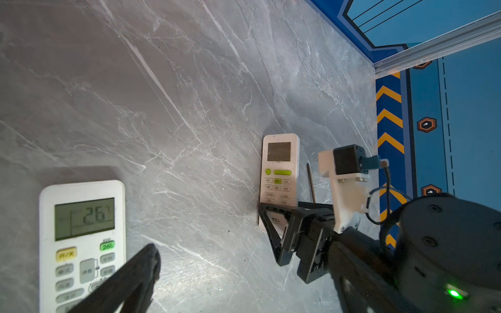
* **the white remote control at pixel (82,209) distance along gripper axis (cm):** 5.4
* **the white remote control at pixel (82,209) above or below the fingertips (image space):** above
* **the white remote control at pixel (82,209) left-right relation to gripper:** left
